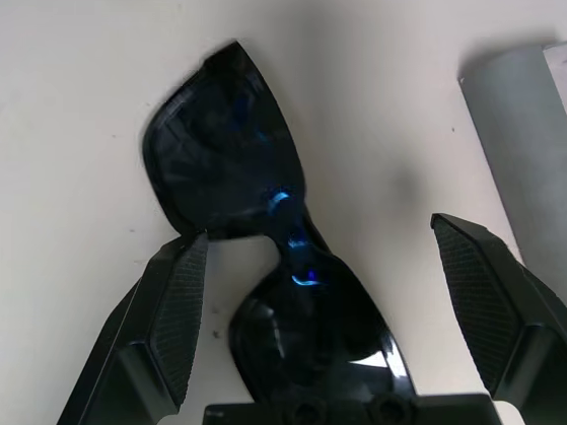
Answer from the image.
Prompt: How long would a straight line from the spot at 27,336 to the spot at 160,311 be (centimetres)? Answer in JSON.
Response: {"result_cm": 7.8}

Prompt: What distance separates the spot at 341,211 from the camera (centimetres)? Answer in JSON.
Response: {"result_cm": 16.2}

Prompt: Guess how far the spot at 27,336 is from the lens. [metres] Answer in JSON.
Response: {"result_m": 0.133}

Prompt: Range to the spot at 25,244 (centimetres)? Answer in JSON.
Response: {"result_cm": 14.0}

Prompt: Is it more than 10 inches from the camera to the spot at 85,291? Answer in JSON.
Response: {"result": false}

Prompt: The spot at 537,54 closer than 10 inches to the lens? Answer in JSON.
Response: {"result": true}

